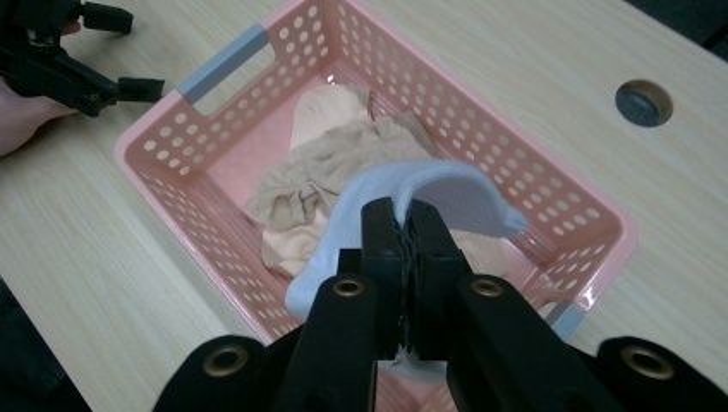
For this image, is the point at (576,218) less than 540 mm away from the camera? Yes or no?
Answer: yes
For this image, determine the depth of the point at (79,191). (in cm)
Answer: 34.7
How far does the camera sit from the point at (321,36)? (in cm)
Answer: 32.8
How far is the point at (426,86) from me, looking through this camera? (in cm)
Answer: 28.6
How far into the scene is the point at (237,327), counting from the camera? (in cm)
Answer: 30.3
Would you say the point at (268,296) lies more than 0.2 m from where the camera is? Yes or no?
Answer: yes
